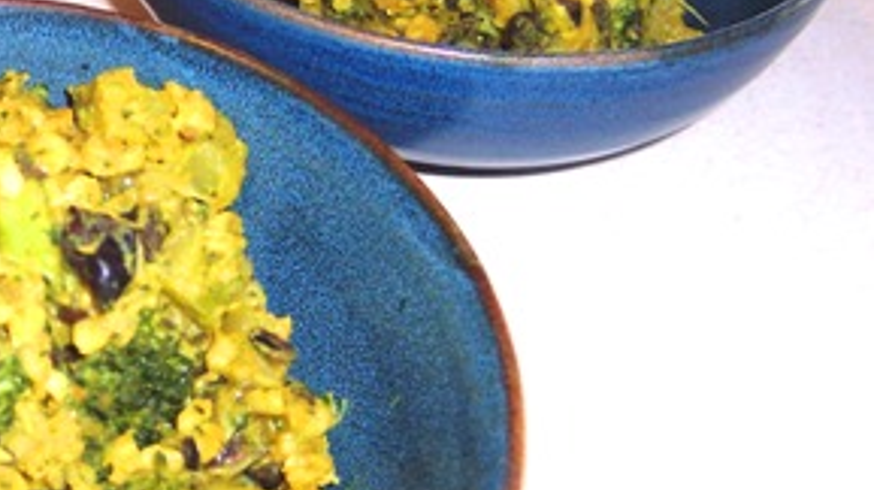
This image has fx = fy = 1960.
Query: Please compute the straight-line distance between the broccoli floret at column 137, row 382 and the point at column 433, row 427.
Result: 52 mm
Query: Between the point at column 694, row 364 and the broccoli floret at column 137, row 382, what's closest to the camera?
Result: the broccoli floret at column 137, row 382
Query: Depth estimate for the point at column 222, row 427, please.
Result: 346 mm
Query: How far away does the point at column 86, row 397 sit from the point where this was shot?
Result: 337 mm
Query: Looking at this photo, what's the depth of the point at column 433, row 427?
Result: 339 mm
